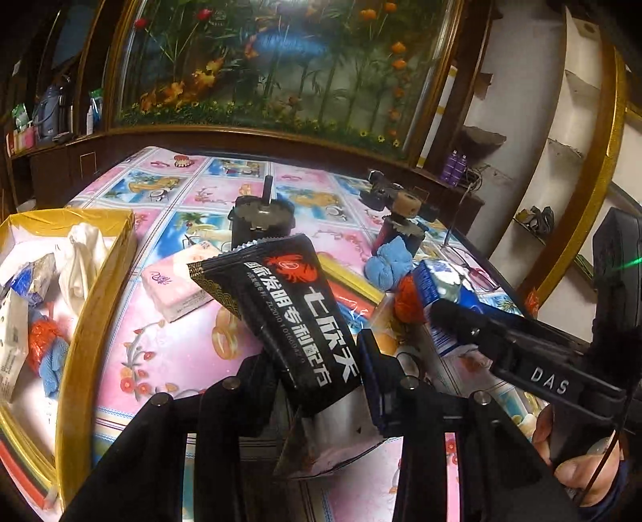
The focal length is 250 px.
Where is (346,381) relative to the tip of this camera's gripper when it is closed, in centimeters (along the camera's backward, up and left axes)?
(3.9, -0.9, -1.0)

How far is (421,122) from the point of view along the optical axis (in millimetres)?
1195

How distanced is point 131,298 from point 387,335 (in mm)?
241

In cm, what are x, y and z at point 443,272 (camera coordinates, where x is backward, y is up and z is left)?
(-16.9, -0.1, -9.2)

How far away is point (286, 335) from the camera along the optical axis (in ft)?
0.293

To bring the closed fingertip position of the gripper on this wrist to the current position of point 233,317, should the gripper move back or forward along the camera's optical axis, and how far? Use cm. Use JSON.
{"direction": "forward", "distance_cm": 6.3}

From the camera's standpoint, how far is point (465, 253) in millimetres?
436

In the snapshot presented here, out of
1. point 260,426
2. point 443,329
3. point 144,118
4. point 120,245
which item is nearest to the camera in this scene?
point 260,426

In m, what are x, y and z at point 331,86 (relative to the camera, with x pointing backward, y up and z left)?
(-1.063, 0.994, -0.057)

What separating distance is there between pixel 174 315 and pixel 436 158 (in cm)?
170.5

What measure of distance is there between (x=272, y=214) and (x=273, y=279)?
14.0cm

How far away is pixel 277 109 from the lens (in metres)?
1.079

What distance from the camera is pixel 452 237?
1.581 ft

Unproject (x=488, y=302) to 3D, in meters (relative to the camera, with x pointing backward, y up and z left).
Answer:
(-0.318, -0.050, -0.262)

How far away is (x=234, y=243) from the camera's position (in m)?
0.228

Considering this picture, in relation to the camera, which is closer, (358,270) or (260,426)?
(260,426)

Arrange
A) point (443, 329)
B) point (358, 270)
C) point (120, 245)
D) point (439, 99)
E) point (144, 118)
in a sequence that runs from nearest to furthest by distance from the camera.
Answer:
point (443, 329) → point (120, 245) → point (358, 270) → point (144, 118) → point (439, 99)

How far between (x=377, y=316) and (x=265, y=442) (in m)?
0.159

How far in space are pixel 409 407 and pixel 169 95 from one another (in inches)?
57.26

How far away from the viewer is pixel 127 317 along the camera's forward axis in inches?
6.16

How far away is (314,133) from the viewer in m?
1.181

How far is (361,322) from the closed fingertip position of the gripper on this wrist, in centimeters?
9.2

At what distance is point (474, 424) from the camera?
2.04 inches

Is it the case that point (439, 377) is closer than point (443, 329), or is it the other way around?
point (443, 329)

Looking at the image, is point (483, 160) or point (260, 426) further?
point (483, 160)

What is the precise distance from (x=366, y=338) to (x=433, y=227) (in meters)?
0.482

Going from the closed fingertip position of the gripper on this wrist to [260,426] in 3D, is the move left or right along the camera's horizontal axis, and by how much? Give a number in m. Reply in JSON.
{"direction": "left", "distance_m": 0.019}
